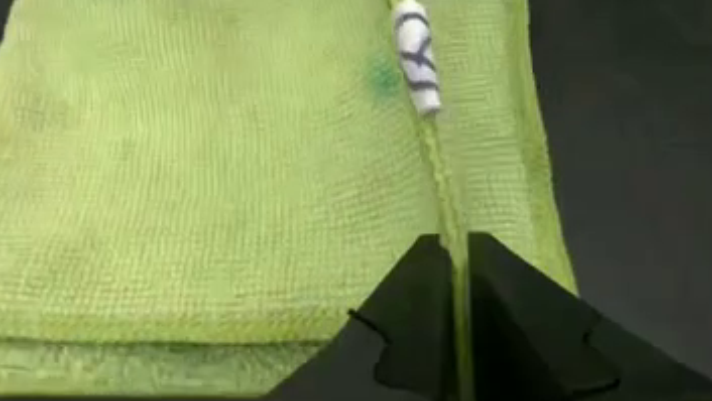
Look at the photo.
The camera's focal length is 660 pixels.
**Question:** Is point 430,299 nearer the camera than the small white tag @ 418,53, or is it the reverse?
[a] point 430,299
[b] the small white tag @ 418,53
**Answer:** a

**Question:** depth from camera for point 366,254
[a] 4 cm
[b] 7 cm
[c] 2 cm
[d] 13 cm
**Answer:** d

**Question:** From where this photo was taken, how far away is point 652,337?
[a] 12 cm
[b] 36 cm
[c] 21 cm
**Answer:** a

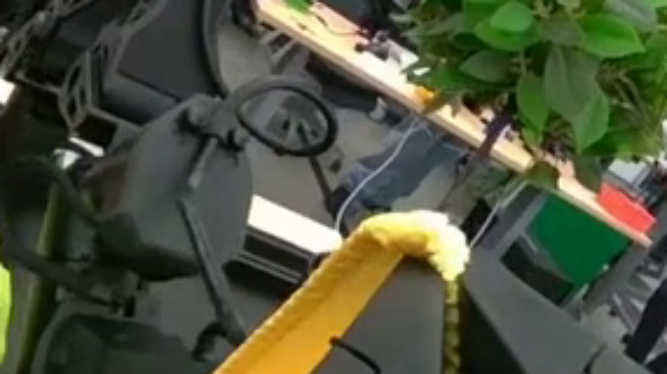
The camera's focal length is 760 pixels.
**Question:** Is the pale yellow towel @ 401,246 nearer the camera than point 544,38, or is it the reverse?
[a] point 544,38
[b] the pale yellow towel @ 401,246
**Answer:** b

**Question:** depth from camera for point 356,298
[a] 18 cm
[b] 10 cm
**Answer:** b

**Question:** From where this photo was taken, how far away is point 62,349?
[a] 35 cm
[b] 54 cm
**Answer:** a

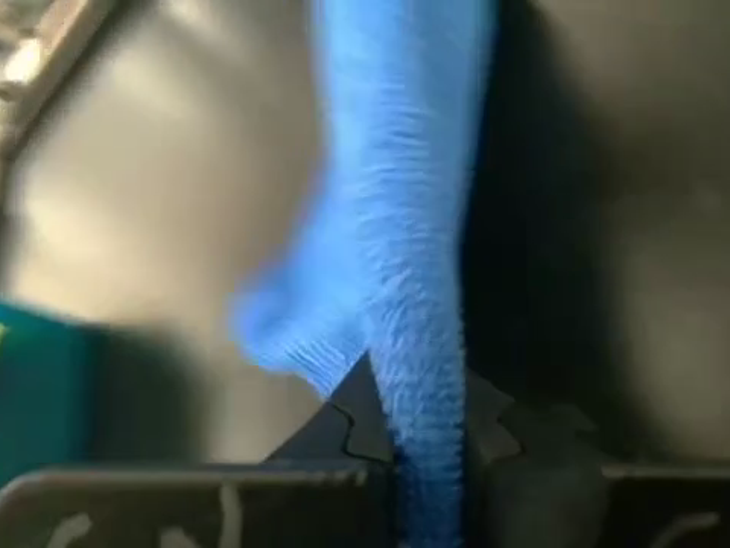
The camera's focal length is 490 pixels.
**Question:** Is the blue towel @ 420,399 nearer the camera than the narrow upright ridge @ 393,181, or is it the reverse?
[a] the narrow upright ridge
[b] the blue towel
**Answer:** b

**Question:** depth from camera for point 408,407
[a] 8 cm
[b] 20 cm
[c] 5 cm
[d] 13 cm
**Answer:** a

**Question:** From where this photo was taken, how far away is point 425,500?
[a] 5 cm
[b] 7 cm
**Answer:** b

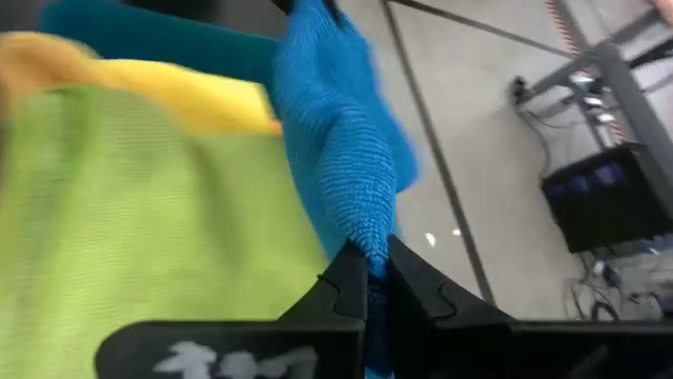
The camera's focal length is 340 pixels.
**Question:** Is the blue towel @ 370,244 nearer the camera than point 403,114, or is it the reverse?
[a] point 403,114
[b] the blue towel @ 370,244
**Answer:** b

**Question:** depth from camera for point 512,43
[a] 128 cm
[b] 256 cm
**Answer:** b

**Question:** From where this photo was taken, how far away is point 505,21?
[a] 145 cm
[b] 263 cm
**Answer:** b

